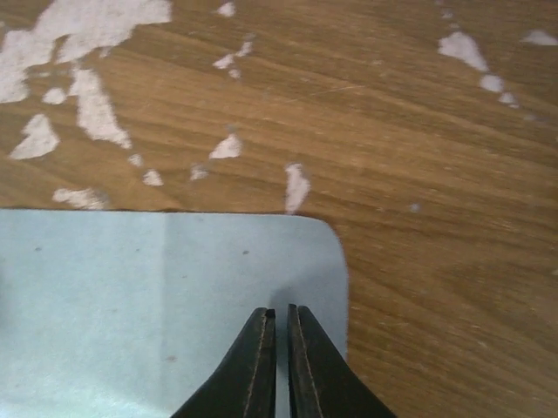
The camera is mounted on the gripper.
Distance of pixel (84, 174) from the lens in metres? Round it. 0.11 m
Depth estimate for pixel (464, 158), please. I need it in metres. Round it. 0.09 m
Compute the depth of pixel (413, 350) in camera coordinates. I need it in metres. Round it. 0.09 m
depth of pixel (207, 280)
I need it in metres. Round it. 0.10 m
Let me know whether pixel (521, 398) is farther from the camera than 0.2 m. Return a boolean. False
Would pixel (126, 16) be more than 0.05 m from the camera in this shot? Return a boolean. True
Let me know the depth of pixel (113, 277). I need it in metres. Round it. 0.11 m
